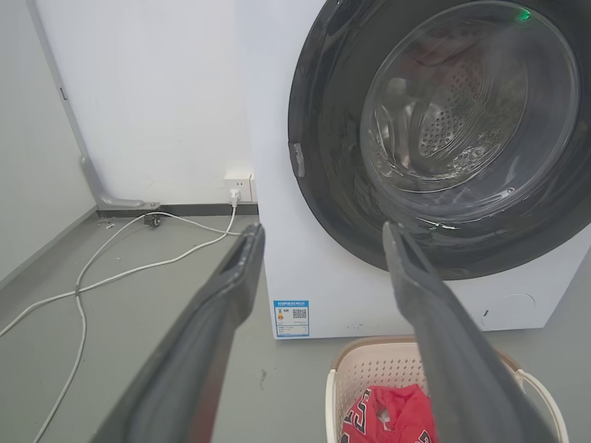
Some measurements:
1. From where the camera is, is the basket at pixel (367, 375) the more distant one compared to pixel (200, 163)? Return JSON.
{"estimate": false}
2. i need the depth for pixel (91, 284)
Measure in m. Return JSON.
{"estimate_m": 0.937}
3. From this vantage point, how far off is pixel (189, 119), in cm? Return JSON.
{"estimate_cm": 103.4}
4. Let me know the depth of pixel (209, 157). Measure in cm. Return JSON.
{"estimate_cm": 111.3}
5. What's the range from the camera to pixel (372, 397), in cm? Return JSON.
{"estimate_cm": 48.1}
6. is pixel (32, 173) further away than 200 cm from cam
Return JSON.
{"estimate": false}
